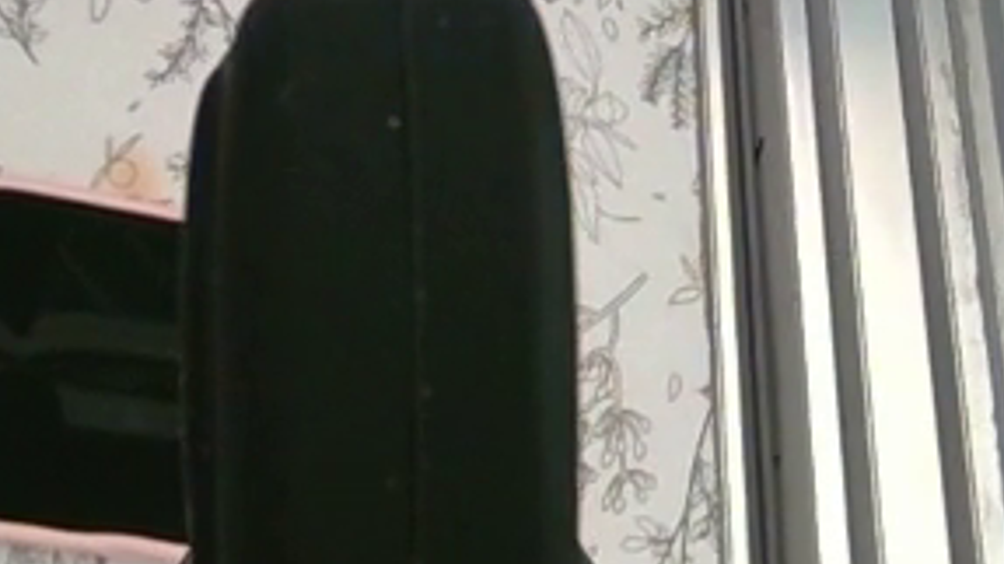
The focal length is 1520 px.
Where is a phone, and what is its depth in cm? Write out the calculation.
Position in the image: (36, 432)
Edge pixels: (30, 540), (73, 193)
Apparent size = sqrt((73 - 30)^2 + (540 - 193)^2) = 350 px
Physical size ≈ 7.3 cm
Distance = focal length * physical size / apparent size = 1520 * 7.3 / 350 = 31.7 cm
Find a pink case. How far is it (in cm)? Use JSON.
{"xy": [96, 201], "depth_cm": 33.5}
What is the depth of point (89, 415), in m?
0.317
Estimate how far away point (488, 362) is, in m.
0.065
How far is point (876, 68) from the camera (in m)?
0.434
